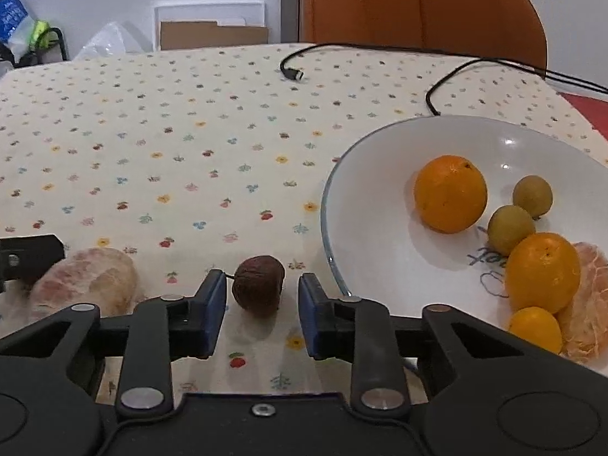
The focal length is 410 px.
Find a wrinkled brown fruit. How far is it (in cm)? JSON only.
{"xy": [259, 285], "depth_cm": 16.7}
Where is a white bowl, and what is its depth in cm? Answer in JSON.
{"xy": [389, 259], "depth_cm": 18.7}
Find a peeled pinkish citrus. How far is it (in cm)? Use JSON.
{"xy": [93, 284], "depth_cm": 16.7}
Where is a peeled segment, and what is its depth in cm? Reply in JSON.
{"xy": [595, 309], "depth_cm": 13.4}
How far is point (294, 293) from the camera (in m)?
0.182
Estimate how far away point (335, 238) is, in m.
0.163
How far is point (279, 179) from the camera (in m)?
0.252
